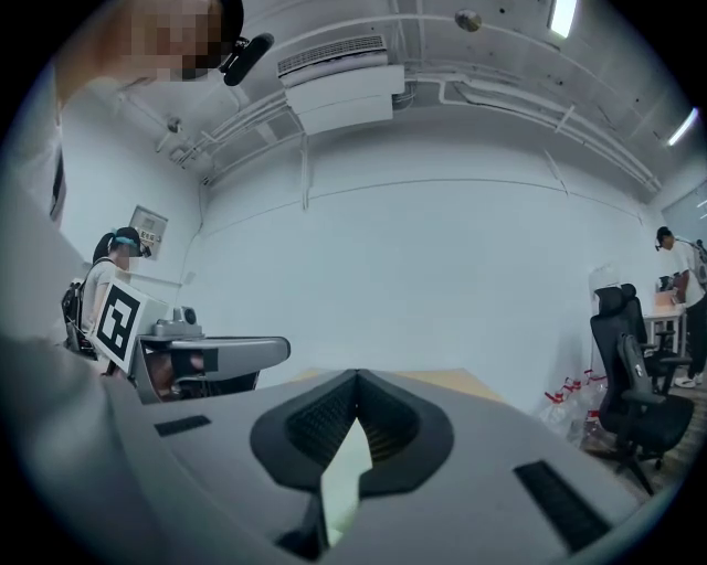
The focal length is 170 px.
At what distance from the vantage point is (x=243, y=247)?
4.711 ft

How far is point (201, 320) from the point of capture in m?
1.45

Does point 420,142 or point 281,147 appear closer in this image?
point 420,142

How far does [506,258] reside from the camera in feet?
3.00

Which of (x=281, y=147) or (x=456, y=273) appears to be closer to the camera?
(x=456, y=273)

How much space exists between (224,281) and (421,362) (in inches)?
73.38

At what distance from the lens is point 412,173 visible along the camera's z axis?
1.18m

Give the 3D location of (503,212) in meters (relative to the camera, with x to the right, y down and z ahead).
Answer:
(1.123, -0.546, 0.961)

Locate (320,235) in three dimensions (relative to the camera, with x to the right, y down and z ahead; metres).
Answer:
(-0.266, -0.377, 1.250)

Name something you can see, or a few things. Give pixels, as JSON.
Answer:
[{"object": "green folder", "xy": [344, 473]}]

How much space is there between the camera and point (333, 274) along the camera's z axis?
1.18 meters

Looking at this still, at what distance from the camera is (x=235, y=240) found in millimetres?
1485

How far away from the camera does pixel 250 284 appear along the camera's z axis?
133.9 cm

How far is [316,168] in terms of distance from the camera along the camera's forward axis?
55.71 inches

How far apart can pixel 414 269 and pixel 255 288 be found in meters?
1.28

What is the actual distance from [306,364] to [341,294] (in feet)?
1.89

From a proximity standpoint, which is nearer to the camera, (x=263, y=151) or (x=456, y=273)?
(x=456, y=273)

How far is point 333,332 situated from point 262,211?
4.449 feet
